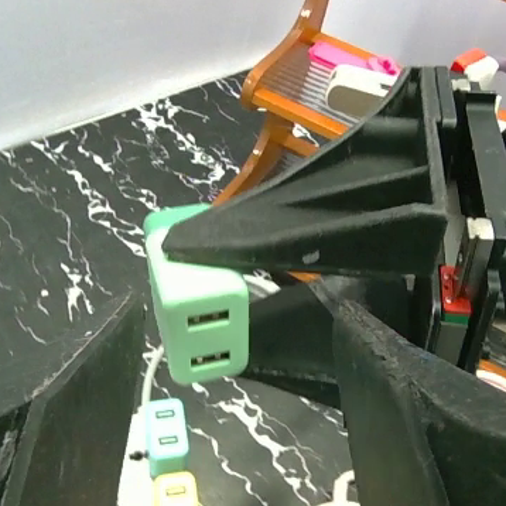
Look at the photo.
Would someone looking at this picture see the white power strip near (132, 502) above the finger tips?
no
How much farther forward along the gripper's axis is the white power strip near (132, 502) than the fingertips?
2.4 cm
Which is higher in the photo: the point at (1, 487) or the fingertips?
the fingertips
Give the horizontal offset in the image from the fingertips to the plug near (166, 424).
4.9 cm to the left
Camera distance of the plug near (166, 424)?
36.2 cm
